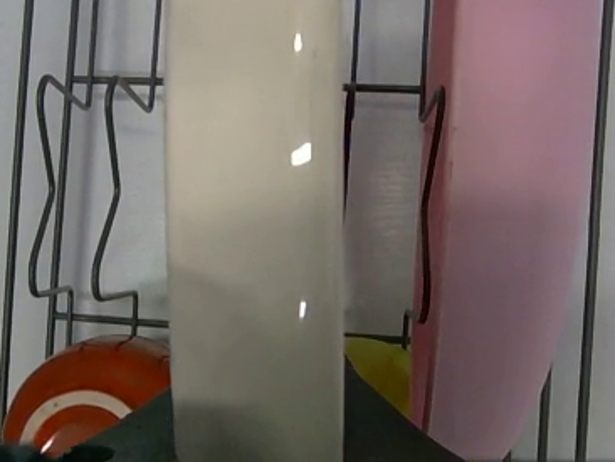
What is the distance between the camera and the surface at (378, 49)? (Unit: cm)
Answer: From the lens, the surface at (378, 49) is about 31.4 cm away.
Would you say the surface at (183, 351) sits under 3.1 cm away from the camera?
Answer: no
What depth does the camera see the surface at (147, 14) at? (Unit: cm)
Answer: The camera sees the surface at (147, 14) at a depth of 32.8 cm.
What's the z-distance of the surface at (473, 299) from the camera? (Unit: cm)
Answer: Looking through the camera, the surface at (473, 299) is about 10.6 cm away.
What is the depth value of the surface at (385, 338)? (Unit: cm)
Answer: The z-distance from the camera to the surface at (385, 338) is 30.4 cm.
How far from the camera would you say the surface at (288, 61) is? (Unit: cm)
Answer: The surface at (288, 61) sits 6.9 cm from the camera.
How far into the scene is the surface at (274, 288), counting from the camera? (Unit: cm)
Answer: The surface at (274, 288) sits 6.8 cm from the camera.
